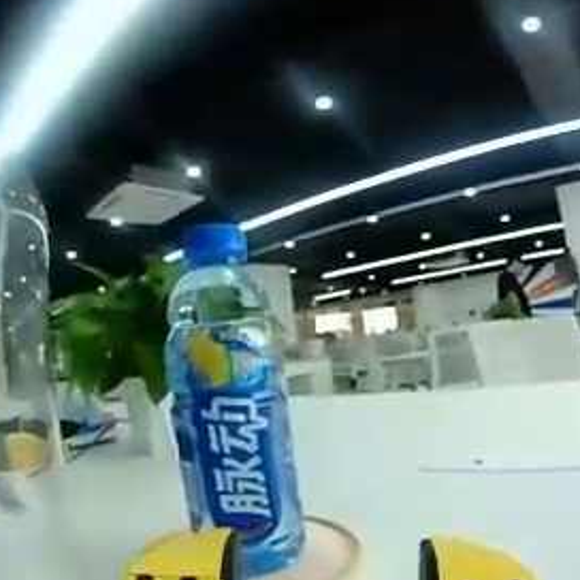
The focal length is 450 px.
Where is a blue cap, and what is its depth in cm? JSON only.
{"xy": [210, 244], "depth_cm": 25.1}
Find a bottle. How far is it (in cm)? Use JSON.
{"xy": [233, 429], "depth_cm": 23.0}
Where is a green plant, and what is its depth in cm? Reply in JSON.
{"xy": [109, 329], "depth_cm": 56.8}
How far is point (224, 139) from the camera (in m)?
3.397
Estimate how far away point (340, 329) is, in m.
5.514
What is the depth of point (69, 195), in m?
3.614
